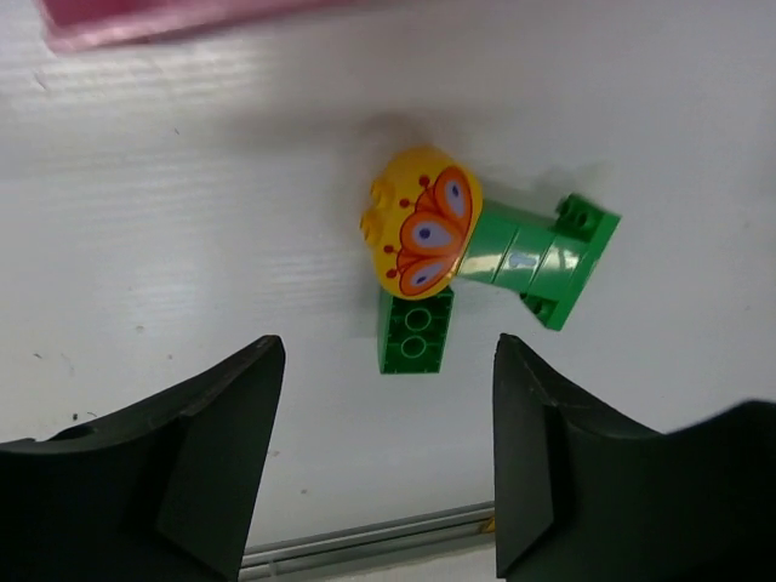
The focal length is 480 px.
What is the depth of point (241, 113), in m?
0.196
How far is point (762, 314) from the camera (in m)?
0.305
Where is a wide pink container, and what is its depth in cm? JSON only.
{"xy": [79, 24], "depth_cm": 11.3}
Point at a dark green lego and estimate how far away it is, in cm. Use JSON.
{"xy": [414, 326], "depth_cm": 23.5}
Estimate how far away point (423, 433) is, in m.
0.299
